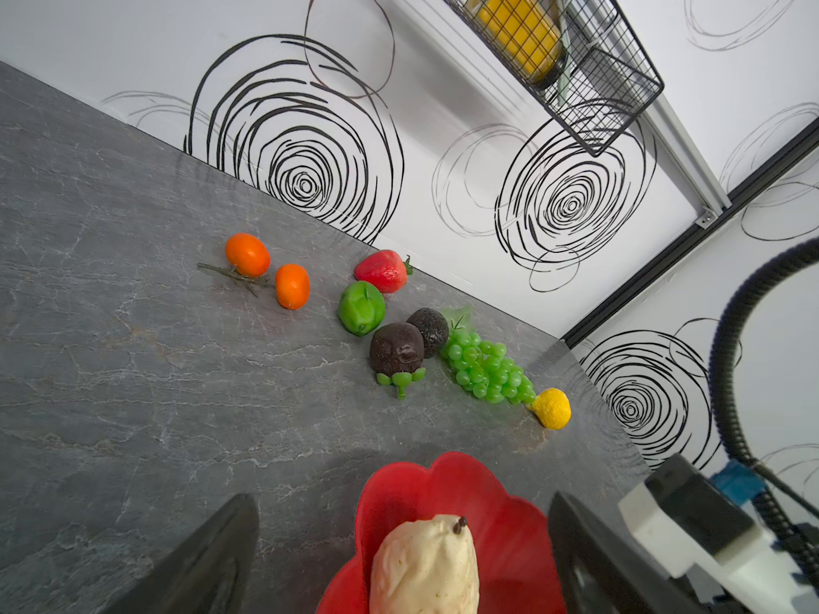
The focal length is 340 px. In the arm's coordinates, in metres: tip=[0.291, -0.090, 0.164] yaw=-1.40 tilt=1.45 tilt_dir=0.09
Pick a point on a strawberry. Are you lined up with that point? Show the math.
Strawberry: pixel (382, 269)
Spot straight below the gripper: below the picture
Error right in the picture ≈ 0.053 m
Error up in the picture ≈ 0.370 m
Picture right, in the arm's axes = (cos(yaw), sin(yaw)) = (cos(-1.40), sin(-1.40)) = (0.170, -0.985)
Picture up, in the arm's axes = (-sin(yaw), cos(yaw)) = (0.985, 0.170)
Move = error right × picture right + error up × picture up = 0.053 × (0.170, -0.985) + 0.370 × (0.985, 0.170) = (0.373, 0.011) m
Goal = tip + move = (0.291, -0.090) + (0.373, 0.011) = (0.664, -0.079) m
Length of the move = √(0.373² + 0.011²) = 0.373 m
Lined up (within 0.02 m)? 0.373 ≥ 0.02, so no
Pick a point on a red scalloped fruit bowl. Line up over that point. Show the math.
Red scalloped fruit bowl: pixel (406, 493)
Spot straight below the gripper: below the picture
Error right in the picture ≈ 0.088 m
Error up in the picture ≈ 0.087 m
Picture right, in the arm's axes = (cos(yaw), sin(yaw)) = (cos(-1.40), sin(-1.40)) = (0.170, -0.985)
Picture up, in the arm's axes = (-sin(yaw), cos(yaw)) = (0.985, 0.170)
Move = error right × picture right + error up × picture up = 0.088 × (0.170, -0.985) + 0.087 × (0.985, 0.170) = (0.101, -0.072) m
Goal = tip + move = (0.291, -0.090) + (0.101, -0.072) = (0.392, -0.162) m
Length of the move = √(0.101² + (-0.072)²) = 0.124 m
Lined up already (within 0.02 m)? 0.124 ≥ 0.02, so no
